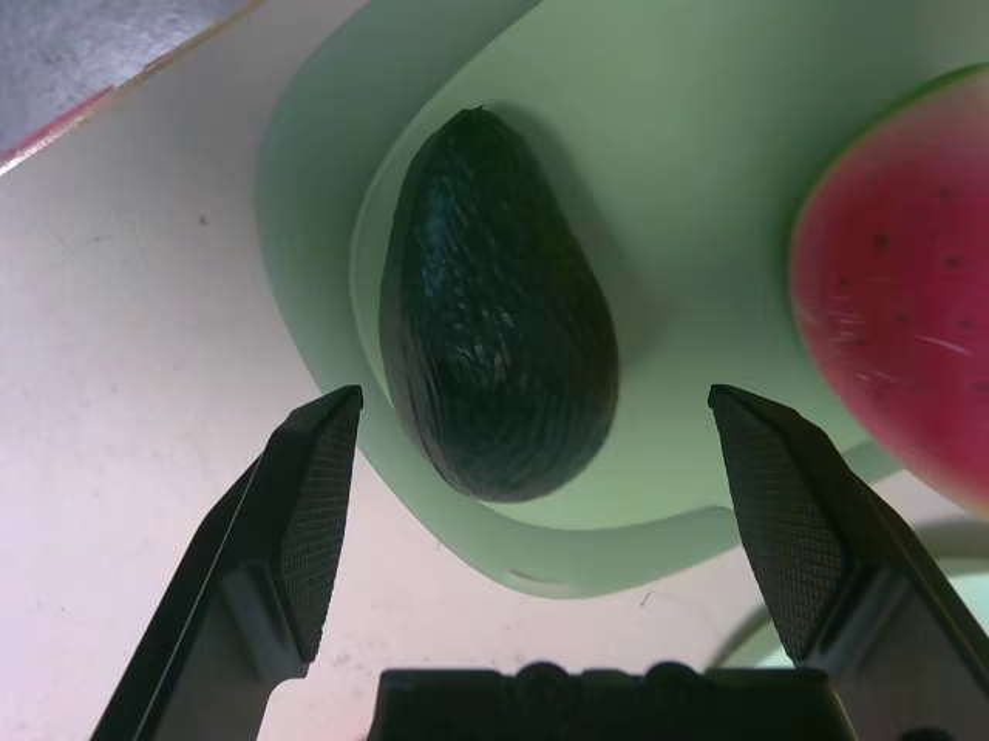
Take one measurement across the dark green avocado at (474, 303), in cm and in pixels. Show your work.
Real size ≈ 8.9 cm
Opposite edges: (408, 170), (565, 483)
Size in the image = √((565 - 408)² + (483 - 170)²) = 350 px
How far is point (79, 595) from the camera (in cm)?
20.5
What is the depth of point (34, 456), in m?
0.183
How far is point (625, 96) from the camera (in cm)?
15.4
